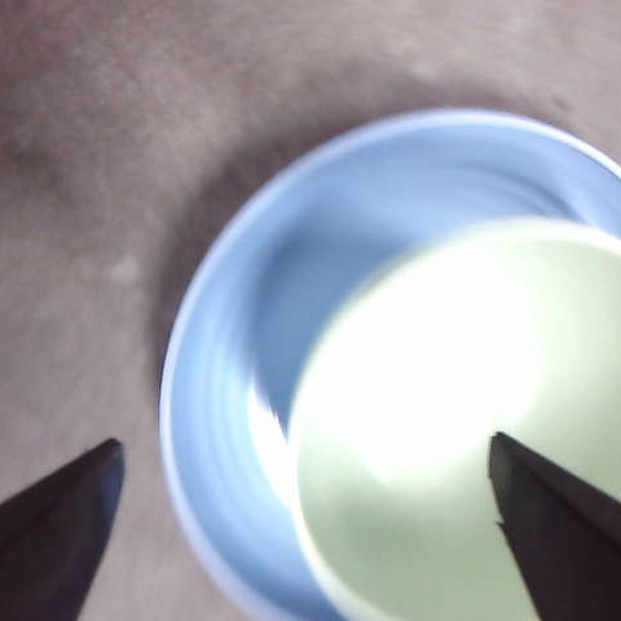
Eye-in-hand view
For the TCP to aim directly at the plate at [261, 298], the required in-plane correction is 1.7cm left and 0.3cm up.
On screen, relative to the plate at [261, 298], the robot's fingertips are lower.
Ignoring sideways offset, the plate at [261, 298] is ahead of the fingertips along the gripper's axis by 8.9cm.
